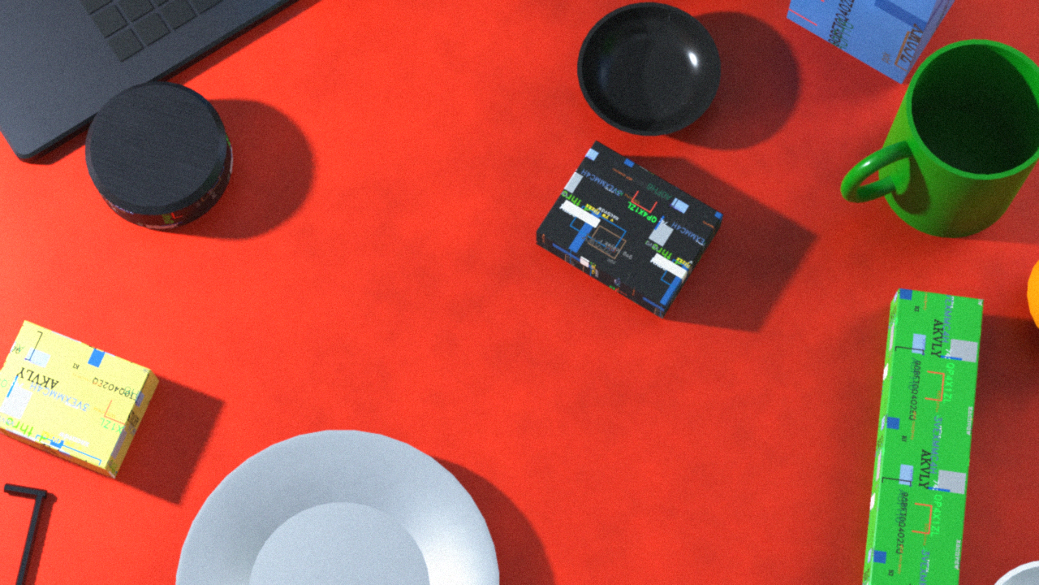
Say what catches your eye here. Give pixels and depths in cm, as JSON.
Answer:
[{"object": "bowl", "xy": [648, 69], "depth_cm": 134.2}, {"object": "mug", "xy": [963, 130], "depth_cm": 132.9}]

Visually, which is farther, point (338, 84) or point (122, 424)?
point (338, 84)

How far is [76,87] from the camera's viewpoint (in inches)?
52.57

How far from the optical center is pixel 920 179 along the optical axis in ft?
4.097

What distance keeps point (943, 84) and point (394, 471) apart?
0.396 m

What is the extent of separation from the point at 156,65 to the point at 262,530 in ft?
0.974

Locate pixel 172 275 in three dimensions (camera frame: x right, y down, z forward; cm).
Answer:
(-20.9, -1.0, 131.3)

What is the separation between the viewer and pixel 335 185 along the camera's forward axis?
1.328 metres

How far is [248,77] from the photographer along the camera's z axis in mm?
1349

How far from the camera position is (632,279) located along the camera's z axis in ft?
4.205

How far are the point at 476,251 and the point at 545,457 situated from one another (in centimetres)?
13.3

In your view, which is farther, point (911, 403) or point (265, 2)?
point (265, 2)

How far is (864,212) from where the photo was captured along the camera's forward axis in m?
1.319

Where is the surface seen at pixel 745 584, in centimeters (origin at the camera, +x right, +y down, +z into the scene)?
(13.0, 16.8, 125.7)

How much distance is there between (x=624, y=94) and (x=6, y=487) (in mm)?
438

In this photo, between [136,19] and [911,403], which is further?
[136,19]

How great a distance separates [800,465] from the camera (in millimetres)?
1276

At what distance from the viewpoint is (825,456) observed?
4.191 feet
